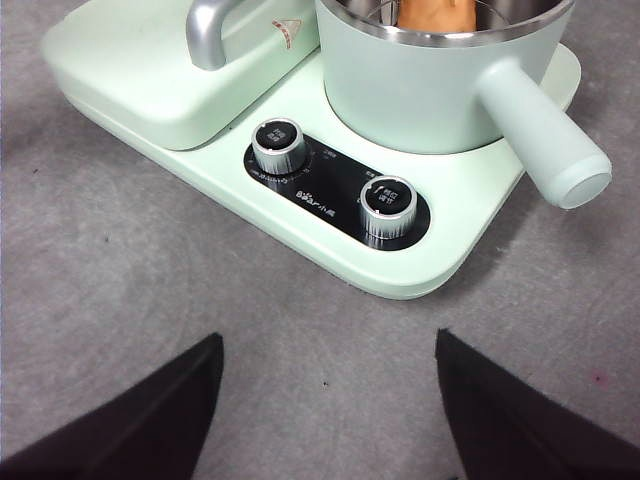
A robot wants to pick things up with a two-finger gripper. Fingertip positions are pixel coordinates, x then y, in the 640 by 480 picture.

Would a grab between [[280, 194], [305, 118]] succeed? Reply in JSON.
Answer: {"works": false, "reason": "blocked"}

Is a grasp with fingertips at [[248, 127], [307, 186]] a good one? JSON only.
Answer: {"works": true}

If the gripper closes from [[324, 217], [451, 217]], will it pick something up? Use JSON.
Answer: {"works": true}

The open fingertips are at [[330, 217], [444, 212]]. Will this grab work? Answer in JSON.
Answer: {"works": true}

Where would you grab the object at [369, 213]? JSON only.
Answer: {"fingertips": [[341, 209], [433, 215]]}

